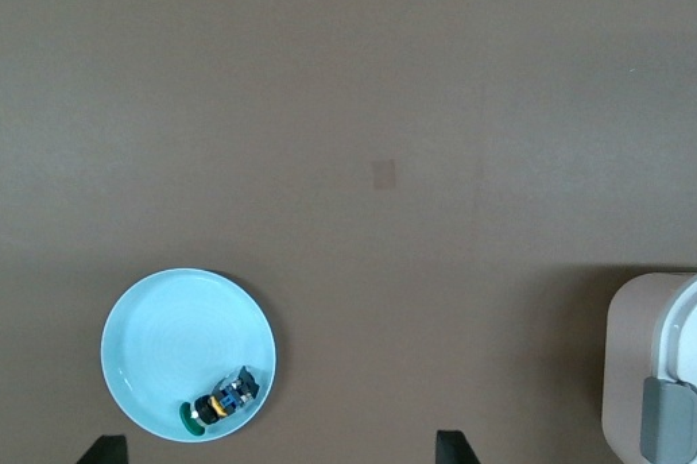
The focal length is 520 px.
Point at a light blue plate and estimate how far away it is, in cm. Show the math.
Location: (184, 328)
Endpoints: (101, 355), (275, 355)
Apparent size = 275 - 101 = 174 px
Physical size: about 18.3 cm
Distance from the camera = focal length * physical size / apparent size = 520 * 18.3 / 174 = 54.7 cm
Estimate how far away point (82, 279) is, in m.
0.56
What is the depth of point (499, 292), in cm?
53.6
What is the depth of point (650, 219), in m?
0.52
